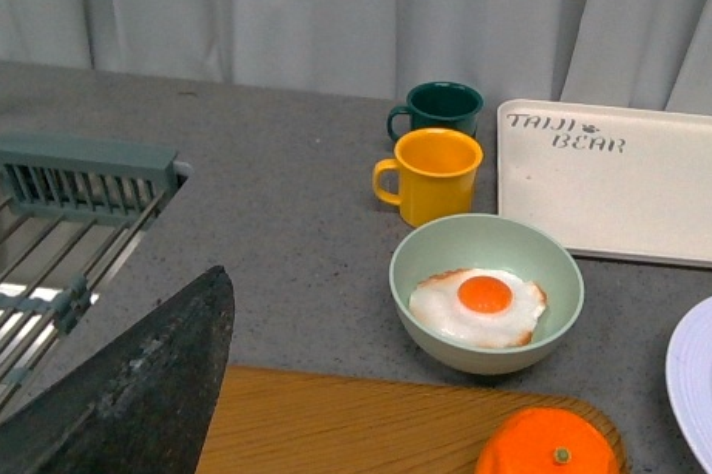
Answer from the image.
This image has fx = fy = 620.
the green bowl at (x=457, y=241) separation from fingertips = 15 in.
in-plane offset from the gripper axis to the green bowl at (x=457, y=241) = 1 in right, 8 in down.
